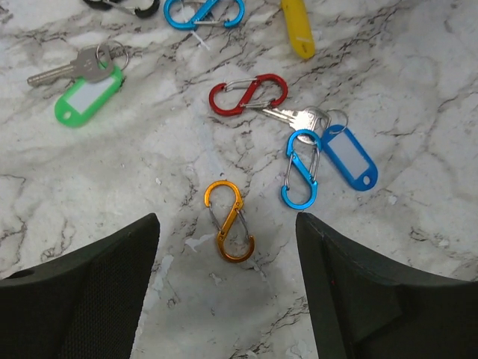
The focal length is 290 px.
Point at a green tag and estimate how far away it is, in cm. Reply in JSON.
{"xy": [85, 97], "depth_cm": 17.8}
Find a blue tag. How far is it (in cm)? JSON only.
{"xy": [340, 145], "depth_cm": 18.9}
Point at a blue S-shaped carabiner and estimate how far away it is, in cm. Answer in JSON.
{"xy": [306, 173], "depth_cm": 18.4}
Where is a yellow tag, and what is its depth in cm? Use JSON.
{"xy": [294, 18], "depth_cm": 18.7}
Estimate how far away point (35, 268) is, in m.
0.080
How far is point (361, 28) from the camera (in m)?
0.201
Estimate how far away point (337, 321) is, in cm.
8.8
